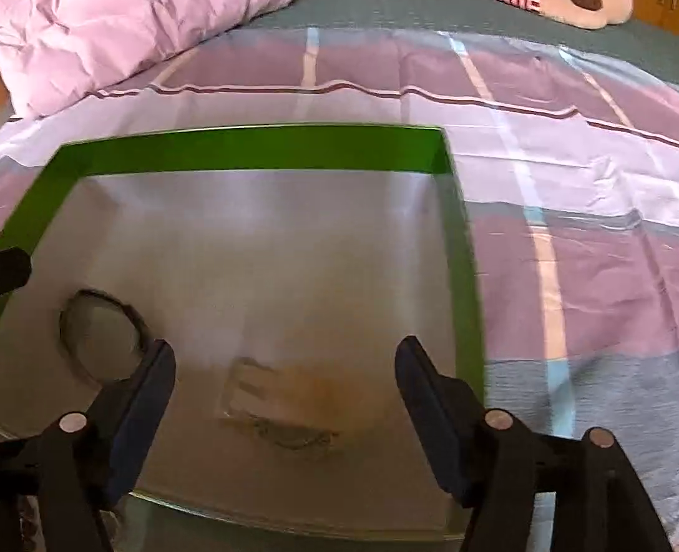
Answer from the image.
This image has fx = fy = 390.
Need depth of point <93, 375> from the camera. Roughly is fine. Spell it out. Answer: One hundred ninety millimetres
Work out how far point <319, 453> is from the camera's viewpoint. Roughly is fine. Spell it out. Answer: One hundred seventy-three millimetres
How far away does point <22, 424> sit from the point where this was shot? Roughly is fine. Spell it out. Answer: One hundred fifty-six millimetres
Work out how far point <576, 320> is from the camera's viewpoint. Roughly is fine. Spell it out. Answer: Two hundred seven millimetres
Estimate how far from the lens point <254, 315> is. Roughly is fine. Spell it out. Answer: Two hundred nineteen millimetres
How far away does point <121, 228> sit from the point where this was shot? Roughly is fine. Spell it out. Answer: Two hundred sixty-one millimetres
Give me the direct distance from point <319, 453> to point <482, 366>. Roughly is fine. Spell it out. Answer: Ninety-three millimetres
